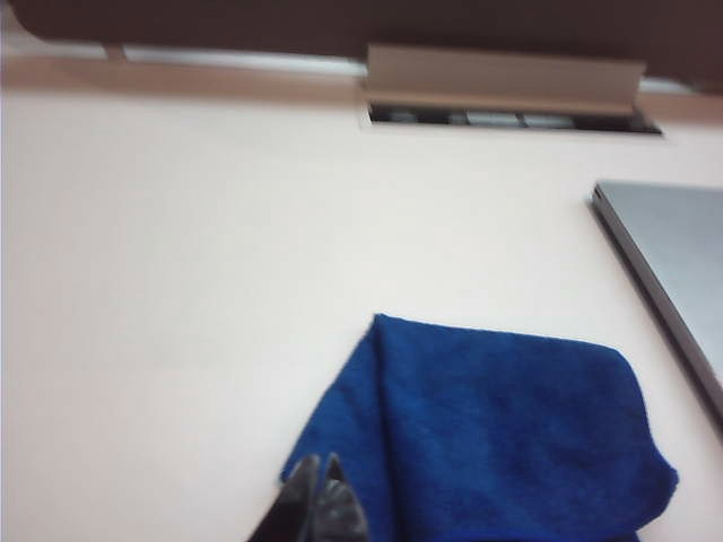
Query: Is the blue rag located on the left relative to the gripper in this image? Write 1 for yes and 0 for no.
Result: 0
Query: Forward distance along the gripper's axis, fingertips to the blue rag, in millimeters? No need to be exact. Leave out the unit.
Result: 152
